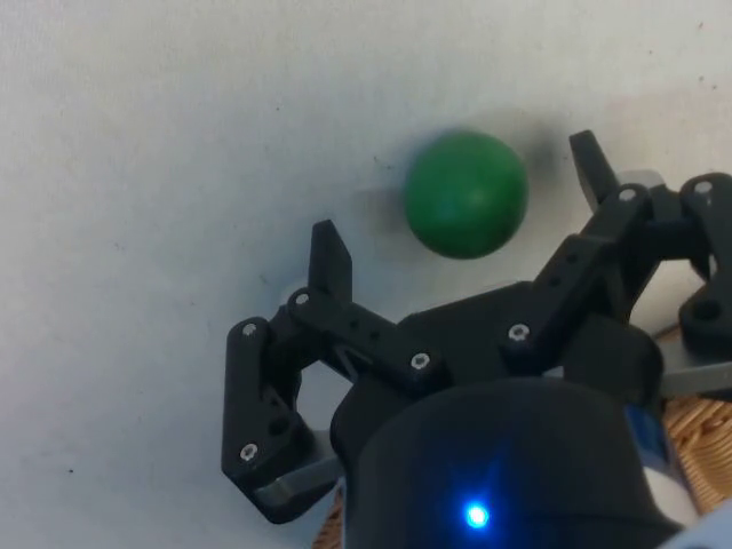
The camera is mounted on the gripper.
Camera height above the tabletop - 22.0 cm
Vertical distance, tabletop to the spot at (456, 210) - 3.7 cm
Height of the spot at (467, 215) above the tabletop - 3.9 cm
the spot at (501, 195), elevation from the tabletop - 3.5 cm
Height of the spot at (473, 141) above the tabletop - 2.1 cm
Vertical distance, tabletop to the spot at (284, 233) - 0.0 cm
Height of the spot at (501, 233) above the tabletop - 3.7 cm
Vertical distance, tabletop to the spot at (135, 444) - 0.0 cm
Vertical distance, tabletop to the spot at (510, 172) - 3.0 cm
